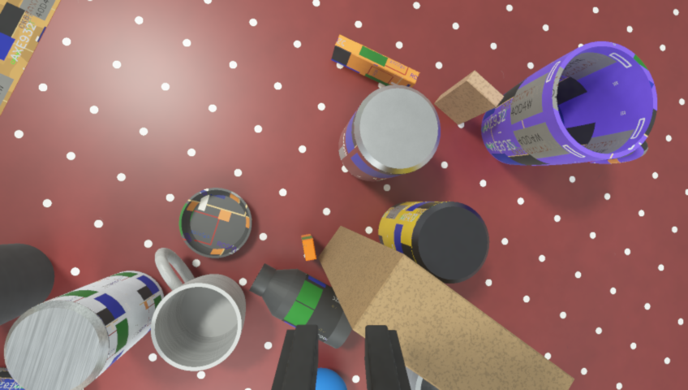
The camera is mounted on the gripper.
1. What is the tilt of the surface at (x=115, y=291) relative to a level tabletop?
approx. 90 degrees
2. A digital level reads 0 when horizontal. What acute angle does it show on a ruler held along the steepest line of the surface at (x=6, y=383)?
approx. 52 degrees
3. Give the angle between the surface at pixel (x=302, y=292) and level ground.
approx. 27 degrees
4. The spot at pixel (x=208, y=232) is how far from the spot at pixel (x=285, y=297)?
approx. 4 inches
